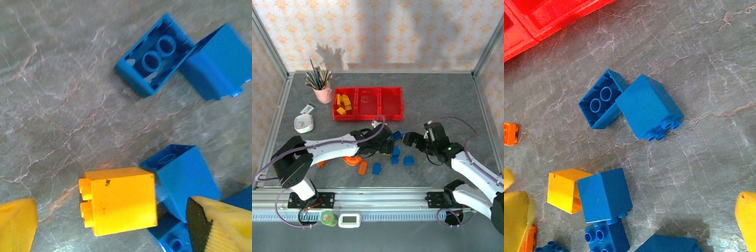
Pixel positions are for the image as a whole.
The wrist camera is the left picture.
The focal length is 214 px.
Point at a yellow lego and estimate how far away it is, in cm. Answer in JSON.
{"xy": [119, 208], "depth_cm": 12.3}
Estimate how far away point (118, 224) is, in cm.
12.3
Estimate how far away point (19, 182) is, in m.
0.141
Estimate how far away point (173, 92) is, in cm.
16.9
